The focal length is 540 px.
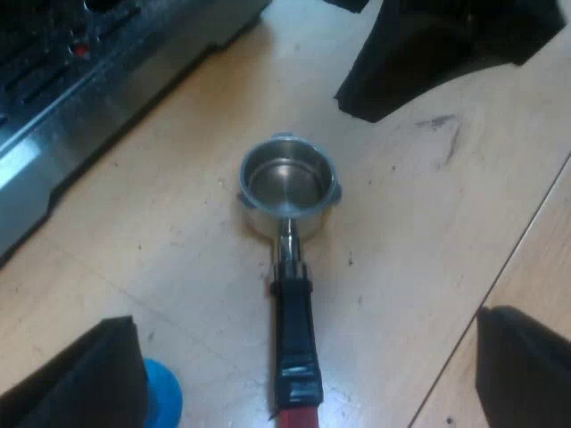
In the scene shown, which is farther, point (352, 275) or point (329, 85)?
point (329, 85)

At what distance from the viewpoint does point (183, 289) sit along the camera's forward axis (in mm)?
325

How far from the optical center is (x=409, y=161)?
380mm

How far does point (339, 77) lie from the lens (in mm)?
407

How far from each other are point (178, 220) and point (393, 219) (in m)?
0.140

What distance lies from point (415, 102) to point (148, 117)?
0.193m

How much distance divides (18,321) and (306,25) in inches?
11.56

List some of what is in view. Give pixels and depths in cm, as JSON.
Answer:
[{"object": "metal holder", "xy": [287, 185], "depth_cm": 34.9}, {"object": "blue tamper", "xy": [163, 398], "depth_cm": 28.2}]

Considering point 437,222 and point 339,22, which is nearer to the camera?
point 437,222

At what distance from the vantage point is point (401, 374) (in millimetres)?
316

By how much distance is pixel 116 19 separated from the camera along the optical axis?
33.7 centimetres

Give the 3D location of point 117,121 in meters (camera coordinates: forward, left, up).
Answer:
(0.337, 0.109, 0.066)

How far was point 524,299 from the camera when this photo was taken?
1.128 feet

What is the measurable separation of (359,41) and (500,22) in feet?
0.913

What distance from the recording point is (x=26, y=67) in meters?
0.315

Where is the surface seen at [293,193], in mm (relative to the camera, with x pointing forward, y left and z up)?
(347, 0, 22)

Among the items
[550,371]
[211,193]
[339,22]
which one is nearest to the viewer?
[550,371]

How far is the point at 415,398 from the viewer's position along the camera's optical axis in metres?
0.311
